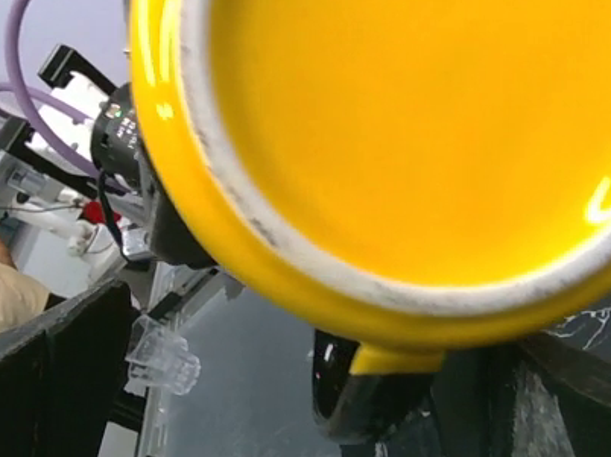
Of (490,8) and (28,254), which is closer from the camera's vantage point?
(490,8)

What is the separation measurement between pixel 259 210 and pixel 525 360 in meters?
0.047

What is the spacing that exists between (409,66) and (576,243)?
0.032 metres

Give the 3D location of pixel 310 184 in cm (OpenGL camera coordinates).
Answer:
(0.1, 0.6, -7.5)

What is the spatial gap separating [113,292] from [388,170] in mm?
80

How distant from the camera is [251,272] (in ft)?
0.255

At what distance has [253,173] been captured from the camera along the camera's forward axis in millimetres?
73

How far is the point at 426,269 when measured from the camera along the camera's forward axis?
77mm

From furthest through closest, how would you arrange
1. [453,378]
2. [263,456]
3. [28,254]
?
[28,254]
[263,456]
[453,378]

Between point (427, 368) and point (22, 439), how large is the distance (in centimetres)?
6.2

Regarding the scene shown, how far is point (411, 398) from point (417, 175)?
0.046 meters

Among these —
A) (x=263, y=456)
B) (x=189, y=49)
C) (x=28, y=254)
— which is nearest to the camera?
(x=189, y=49)

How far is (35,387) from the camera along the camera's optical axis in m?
0.092

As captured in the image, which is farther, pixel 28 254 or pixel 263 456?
pixel 28 254

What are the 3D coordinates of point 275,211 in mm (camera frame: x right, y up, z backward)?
(-4, 2, -73)

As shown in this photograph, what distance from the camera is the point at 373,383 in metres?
0.099

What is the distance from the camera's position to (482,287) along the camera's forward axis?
0.077 metres

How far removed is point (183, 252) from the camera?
0.569 ft

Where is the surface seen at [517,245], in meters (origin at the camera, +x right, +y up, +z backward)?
(0.028, -0.002, -0.078)

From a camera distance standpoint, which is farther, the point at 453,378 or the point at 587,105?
the point at 453,378

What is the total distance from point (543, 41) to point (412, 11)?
0.059 feet

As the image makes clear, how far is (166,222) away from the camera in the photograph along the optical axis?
0.161m

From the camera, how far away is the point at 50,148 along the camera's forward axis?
410mm
